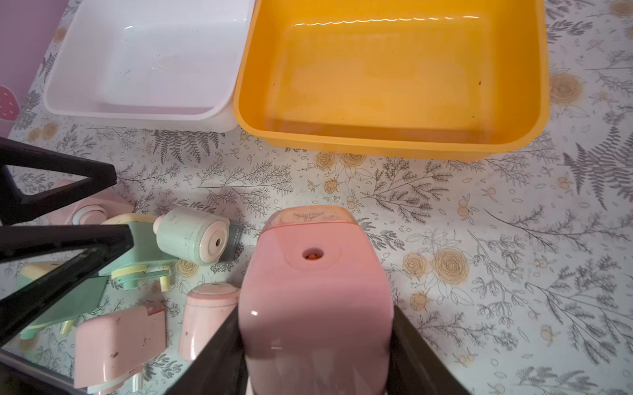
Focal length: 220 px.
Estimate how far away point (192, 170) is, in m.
0.371
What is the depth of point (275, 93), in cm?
37.2
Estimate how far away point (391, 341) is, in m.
0.083
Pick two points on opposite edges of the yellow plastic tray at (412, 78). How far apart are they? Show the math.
Actual size ~ 35.3 cm
Edges: (237, 80), (547, 80)
Size in the image = 547 - 237 = 310 px
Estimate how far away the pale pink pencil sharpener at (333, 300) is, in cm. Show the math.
Actual size ~ 4.9 cm
Edges: (240, 300), (391, 300)
Size in the image = 391 - 240 = 151 px
Distance = focal length * actual size / size in the image = 220 * 4.9 / 151 = 7.1 cm
